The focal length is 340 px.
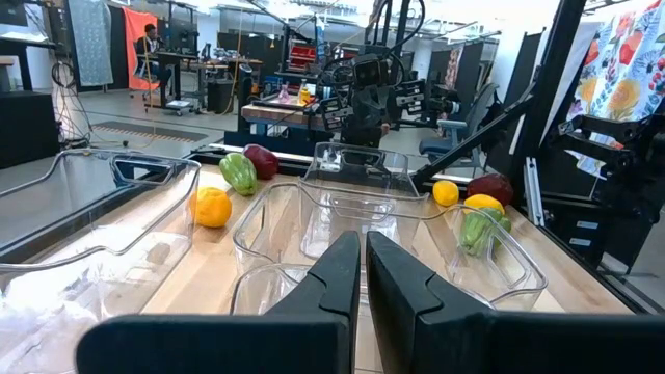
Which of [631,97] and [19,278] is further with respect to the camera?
[631,97]

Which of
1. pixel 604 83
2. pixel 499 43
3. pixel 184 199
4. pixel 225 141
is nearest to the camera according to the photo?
pixel 184 199

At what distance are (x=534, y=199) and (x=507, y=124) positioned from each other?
166 millimetres

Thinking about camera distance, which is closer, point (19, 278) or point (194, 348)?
point (194, 348)

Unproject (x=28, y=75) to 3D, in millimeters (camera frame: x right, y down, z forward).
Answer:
(-3020, -1130, 3289)

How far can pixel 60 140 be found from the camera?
316.5cm

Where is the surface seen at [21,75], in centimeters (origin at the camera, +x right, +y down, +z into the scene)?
(-303.8, -111.1, 323.5)

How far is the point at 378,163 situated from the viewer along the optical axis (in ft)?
2.44

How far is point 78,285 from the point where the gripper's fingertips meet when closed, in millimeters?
368

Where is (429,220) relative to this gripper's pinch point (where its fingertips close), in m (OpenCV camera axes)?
(0.162, 0.037, 0.501)

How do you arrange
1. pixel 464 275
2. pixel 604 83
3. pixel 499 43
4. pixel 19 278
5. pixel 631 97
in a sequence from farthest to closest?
pixel 499 43 → pixel 604 83 → pixel 631 97 → pixel 464 275 → pixel 19 278

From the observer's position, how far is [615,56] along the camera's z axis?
257.5 centimetres

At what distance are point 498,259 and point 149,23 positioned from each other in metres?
5.63

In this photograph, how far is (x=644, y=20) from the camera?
2.35m

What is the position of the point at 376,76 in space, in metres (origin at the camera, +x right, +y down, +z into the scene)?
(0.071, -0.192, 0.570)

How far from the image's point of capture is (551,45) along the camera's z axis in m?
0.64

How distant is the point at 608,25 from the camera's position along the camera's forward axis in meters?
2.77

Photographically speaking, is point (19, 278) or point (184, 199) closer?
point (19, 278)

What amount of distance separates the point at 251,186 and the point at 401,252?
567 millimetres

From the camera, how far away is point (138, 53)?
4.72 metres

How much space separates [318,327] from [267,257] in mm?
398

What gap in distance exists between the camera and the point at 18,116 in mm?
2720

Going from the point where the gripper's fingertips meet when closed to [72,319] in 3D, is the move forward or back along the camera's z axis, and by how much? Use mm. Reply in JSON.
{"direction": "forward", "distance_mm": 191}

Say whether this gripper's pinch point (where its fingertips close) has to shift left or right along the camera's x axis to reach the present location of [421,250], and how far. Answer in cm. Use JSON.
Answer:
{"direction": "right", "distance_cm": 11.9}

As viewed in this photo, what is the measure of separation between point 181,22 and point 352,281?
564.7 cm

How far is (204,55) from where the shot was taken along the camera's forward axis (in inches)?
192.91

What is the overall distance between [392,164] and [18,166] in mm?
3392
